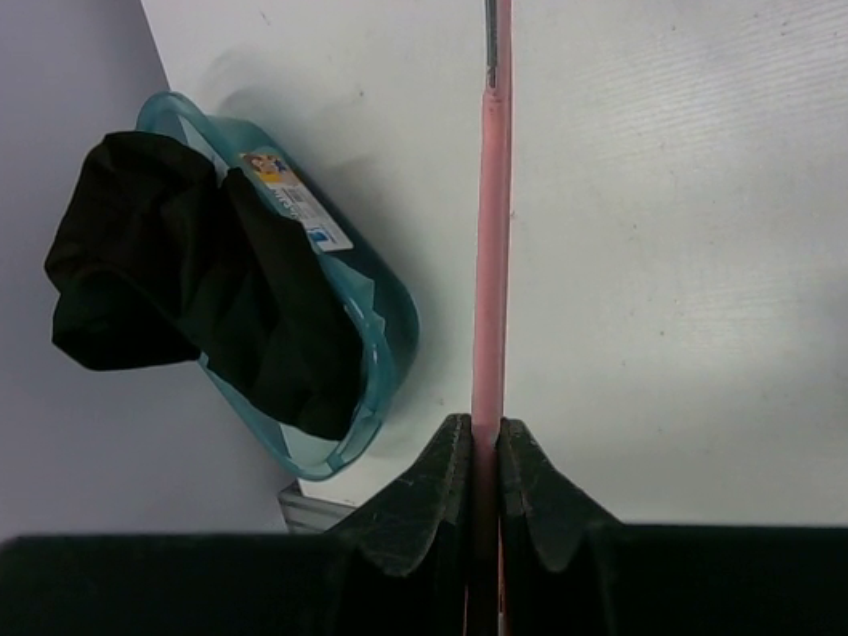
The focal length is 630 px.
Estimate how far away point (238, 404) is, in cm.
64.8
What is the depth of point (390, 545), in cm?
7.5
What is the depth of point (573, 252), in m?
0.451
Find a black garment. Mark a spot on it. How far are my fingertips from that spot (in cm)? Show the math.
Where the fingertips would meet: pixel (474, 422), depth ≈ 14.9 cm
Black garment: pixel (172, 265), depth ≈ 48.9 cm
Ahead = object depth - fingertip depth = 48.9 - 14.9 = 34.0 cm
Right of the fingertips ≈ -24.3 cm
Down from the fingertips ≈ -7.9 cm
Distance = √(ahead² + right² + down²) = √(34.0² + (-24.3)² + (-7.9)²) = 42.5 cm
